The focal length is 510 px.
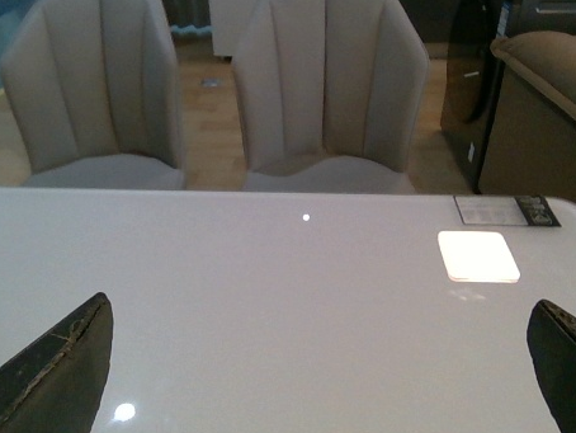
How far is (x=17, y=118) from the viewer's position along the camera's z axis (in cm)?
124.1

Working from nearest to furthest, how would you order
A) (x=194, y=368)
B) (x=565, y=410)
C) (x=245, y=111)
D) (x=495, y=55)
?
(x=565, y=410), (x=194, y=368), (x=245, y=111), (x=495, y=55)

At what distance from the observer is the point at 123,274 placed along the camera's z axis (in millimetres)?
640

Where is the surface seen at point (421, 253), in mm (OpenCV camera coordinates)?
(176, 48, 672)

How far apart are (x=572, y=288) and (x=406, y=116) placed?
2.110 feet

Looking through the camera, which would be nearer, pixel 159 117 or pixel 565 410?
pixel 565 410

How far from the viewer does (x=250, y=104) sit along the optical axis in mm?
1188

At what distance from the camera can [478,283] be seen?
0.626 meters

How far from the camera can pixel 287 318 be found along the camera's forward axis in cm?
57.8

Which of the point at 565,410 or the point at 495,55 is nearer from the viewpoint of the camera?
the point at 565,410

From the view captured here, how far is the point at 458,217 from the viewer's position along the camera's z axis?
29.07 inches

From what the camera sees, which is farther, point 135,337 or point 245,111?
point 245,111

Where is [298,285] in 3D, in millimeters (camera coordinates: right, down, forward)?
(13, 84, 625)

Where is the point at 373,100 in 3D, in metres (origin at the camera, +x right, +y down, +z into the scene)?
(0.206, -0.278, 1.214)

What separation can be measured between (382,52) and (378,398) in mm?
851

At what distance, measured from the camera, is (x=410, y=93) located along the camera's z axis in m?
1.135

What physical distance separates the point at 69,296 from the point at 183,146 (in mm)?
800

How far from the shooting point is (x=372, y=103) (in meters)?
1.219

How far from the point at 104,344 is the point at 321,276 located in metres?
0.549

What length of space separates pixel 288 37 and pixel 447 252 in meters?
0.689

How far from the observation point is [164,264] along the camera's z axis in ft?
2.153

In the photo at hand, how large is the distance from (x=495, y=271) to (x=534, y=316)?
1.921 feet

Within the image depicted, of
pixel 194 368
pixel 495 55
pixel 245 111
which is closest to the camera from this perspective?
pixel 194 368
